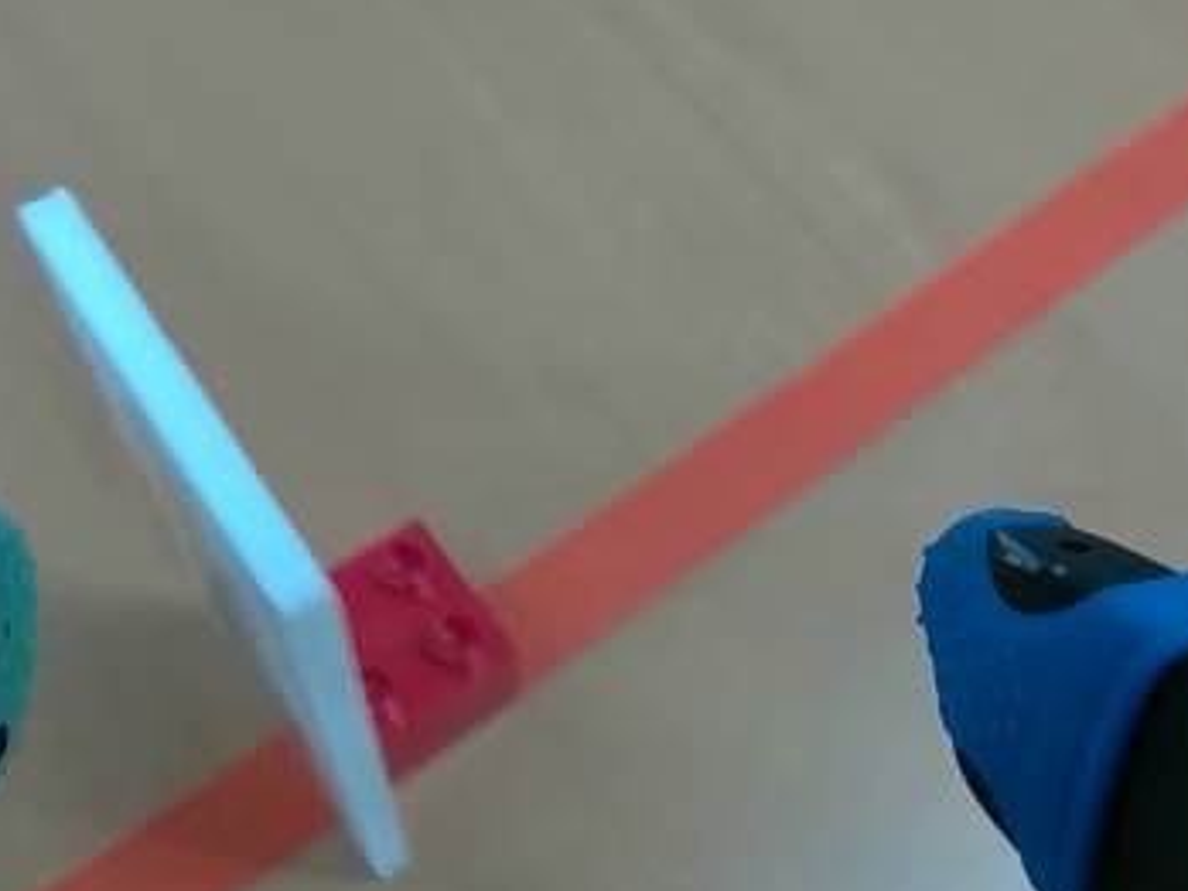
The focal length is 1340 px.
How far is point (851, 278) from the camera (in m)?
0.270
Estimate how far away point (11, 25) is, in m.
0.303
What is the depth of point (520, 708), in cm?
23.4
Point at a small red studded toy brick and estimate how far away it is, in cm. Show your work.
Position in the image: (435, 657)
Edge pixels: (358, 553), (465, 731)
Span in pixels = √((465 - 358)² + (731 - 553)²) = 208 px
True span ≈ 3.7 cm
Depth = focal length · true span / span in pixels = 1340 · 3.7 / 208 = 23.8 cm
